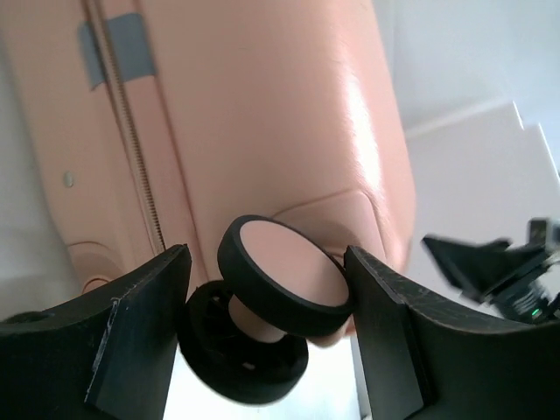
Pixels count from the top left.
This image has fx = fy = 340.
Quick one: the spot at (163,89) nearer the lens than the spot at (540,99)? True or false?
Answer:
true
How much distance lies between the spot at (519,101) and the spot at (540,99), point to point in millimetres?
Answer:
46 millimeters
distance camera the spot at (296,66)
In millimetres, please.
Answer:
170 millimeters
For this image, determine the depth of the spot at (519,101). In millimetres, please.
Answer:
897 millimeters
camera to the spot at (171,338) distance pls
In millimetres, please.
Answer:
121 millimeters
For this image, determine the depth of the spot at (331,148). In millimetres, please.
Answer:
169 millimeters
